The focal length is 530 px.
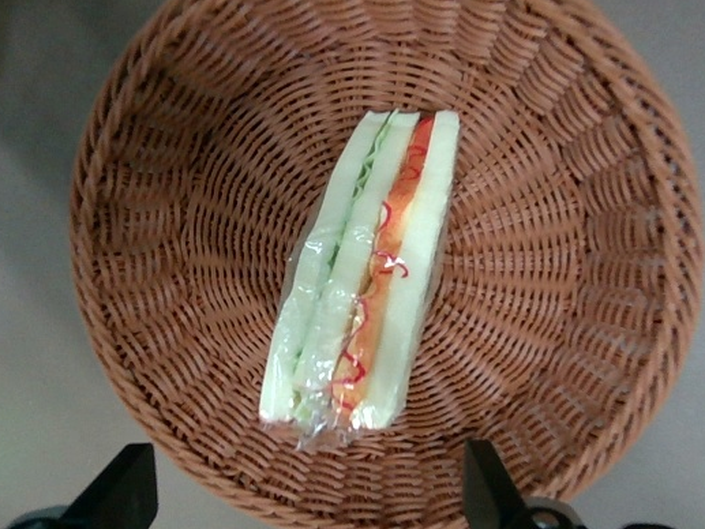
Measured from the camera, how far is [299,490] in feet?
0.953

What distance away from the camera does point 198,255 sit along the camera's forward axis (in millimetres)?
300

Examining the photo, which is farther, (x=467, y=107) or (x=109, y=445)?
(x=109, y=445)

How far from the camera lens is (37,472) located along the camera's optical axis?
37.8 cm

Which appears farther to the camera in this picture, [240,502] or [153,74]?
[240,502]

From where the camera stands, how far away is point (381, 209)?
0.215 m

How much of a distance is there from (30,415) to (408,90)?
32.9 centimetres

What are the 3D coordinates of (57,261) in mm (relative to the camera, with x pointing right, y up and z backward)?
(-182, 2, -335)

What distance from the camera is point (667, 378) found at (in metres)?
0.224

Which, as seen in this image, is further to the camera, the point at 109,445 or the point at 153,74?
the point at 109,445

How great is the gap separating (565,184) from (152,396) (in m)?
0.240

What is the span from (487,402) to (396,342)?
124mm

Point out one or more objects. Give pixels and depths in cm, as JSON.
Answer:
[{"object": "basket", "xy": [184, 131], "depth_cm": 27.5}]

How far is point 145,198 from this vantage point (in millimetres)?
279

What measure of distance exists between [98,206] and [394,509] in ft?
0.710

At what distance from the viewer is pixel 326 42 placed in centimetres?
26.1

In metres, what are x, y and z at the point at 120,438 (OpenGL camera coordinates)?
(-0.155, -0.117, -0.358)

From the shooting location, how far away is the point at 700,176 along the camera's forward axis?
254 millimetres
